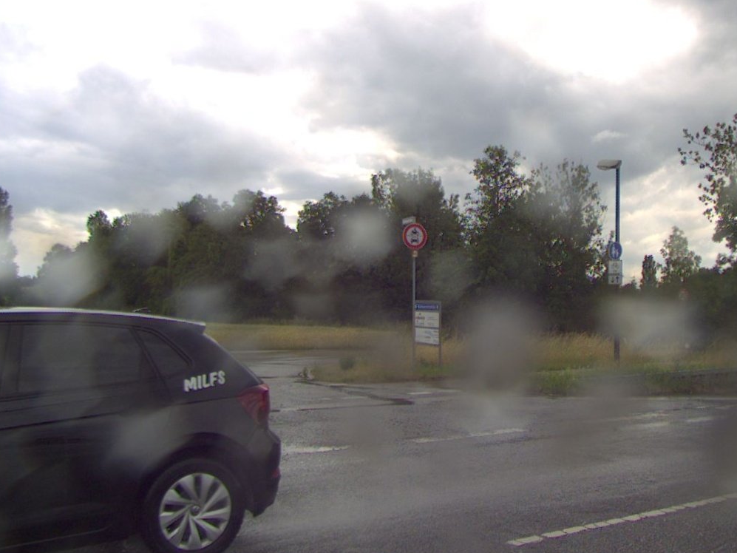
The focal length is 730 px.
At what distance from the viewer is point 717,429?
7.87 meters

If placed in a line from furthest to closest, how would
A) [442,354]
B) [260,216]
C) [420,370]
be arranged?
[260,216] → [442,354] → [420,370]

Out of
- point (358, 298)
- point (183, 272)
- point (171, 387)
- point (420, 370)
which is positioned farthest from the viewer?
point (183, 272)

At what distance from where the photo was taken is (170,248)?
2999 inches

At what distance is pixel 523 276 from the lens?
39.4 meters

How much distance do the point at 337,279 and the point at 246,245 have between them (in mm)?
11845

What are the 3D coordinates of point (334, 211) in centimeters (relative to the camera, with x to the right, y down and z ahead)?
(-270, -495, 5819)

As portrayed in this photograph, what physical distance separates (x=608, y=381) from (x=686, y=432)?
5.81 meters

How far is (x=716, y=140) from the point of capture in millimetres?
28277

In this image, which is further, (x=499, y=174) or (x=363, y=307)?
(x=363, y=307)

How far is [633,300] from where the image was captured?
140ft

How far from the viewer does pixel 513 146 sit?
41685 mm

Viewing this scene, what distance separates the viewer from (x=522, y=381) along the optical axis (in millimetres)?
13604

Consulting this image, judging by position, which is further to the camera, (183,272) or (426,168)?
(183,272)

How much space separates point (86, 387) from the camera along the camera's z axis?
13.3 ft

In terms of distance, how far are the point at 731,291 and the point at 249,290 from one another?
127ft

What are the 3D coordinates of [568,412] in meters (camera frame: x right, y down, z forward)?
(2.74, 1.79, 9.89)

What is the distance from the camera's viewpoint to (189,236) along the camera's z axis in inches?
2876

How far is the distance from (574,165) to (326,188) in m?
23.9

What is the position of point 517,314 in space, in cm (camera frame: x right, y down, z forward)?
(832, 205, 4029)

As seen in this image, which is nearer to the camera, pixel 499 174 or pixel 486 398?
pixel 486 398

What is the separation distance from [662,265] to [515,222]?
36.1 ft

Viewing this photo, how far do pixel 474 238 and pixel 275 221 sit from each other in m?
28.4
